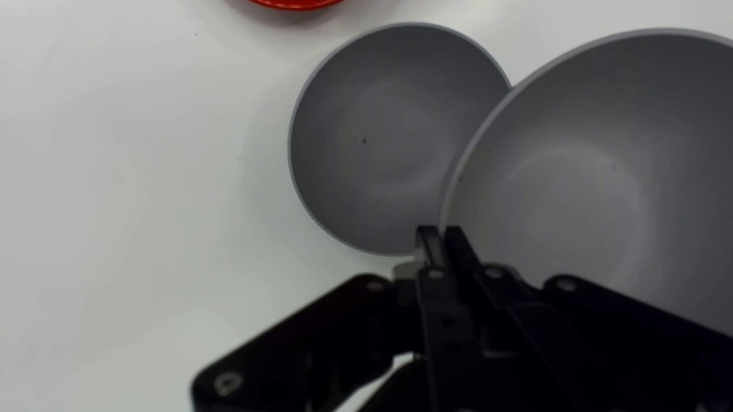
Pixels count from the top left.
**Along the camera's optical axis, how much farther is the spot at pixel (369, 261) than the held bowl at (606, 170) (inches)?**
7.7

**The spot at pixel (267, 135) and the spot at pixel (557, 93): which of them is farther from the lens?**
spot at pixel (267, 135)

**is the spot at pixel (596, 274) behind the spot at pixel (207, 112) depth-wise
Answer yes or no.**
no

**From this vantage point, how far off is the spot at pixel (75, 256) (inches)?**
15.6

**i need the depth for the spot at pixel (124, 198)
Use inches.**
15.2

**If you stretched a string from the held bowl at (606, 170) straight to the spot at pixel (267, 135), how long would it be (inches)?**
10.4

**Estimate the real-world distance between the spot at pixel (207, 112) and the spot at pixel (75, 256). Use inches.**
7.2

